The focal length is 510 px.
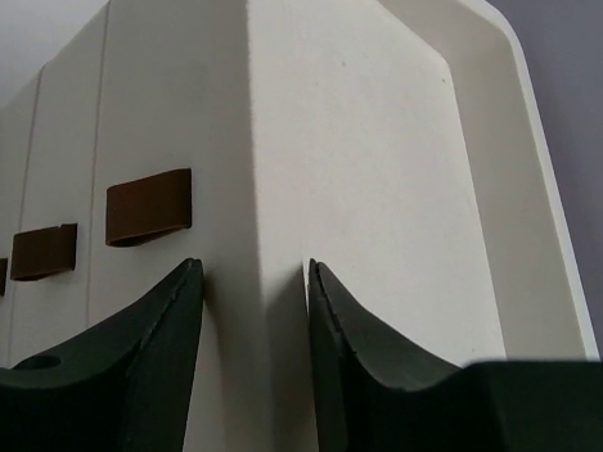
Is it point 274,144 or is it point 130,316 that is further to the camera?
point 274,144

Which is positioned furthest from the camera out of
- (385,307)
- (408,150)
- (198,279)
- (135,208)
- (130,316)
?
(408,150)

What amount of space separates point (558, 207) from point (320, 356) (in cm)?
21.5

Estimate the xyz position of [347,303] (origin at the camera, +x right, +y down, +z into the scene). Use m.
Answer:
(0.010, 0.017, 0.108)

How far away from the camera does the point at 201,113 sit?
0.514 feet

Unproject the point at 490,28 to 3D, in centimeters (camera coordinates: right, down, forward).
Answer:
(10.7, -11.2, 28.6)

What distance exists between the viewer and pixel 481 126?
296 millimetres

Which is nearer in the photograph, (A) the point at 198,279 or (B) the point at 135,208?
(A) the point at 198,279

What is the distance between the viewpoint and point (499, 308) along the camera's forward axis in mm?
279

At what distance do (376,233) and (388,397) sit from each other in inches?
7.01

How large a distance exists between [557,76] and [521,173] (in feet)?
0.21

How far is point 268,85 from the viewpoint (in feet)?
0.48

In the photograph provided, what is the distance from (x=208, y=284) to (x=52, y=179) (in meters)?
0.13

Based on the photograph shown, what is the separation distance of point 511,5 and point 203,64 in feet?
0.79

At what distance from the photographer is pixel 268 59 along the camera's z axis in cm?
14.9

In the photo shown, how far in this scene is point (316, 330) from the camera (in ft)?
0.39

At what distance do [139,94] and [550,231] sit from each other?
218mm

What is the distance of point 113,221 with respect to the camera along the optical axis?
165 mm

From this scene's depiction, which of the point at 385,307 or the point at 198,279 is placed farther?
the point at 385,307

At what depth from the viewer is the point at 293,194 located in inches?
5.64

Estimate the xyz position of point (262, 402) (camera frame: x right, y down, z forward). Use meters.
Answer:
(-0.009, 0.042, 0.120)

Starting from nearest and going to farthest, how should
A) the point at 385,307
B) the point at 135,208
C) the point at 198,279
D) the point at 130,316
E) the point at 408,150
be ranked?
the point at 130,316, the point at 198,279, the point at 135,208, the point at 385,307, the point at 408,150

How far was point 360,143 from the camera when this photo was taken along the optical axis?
0.23 metres
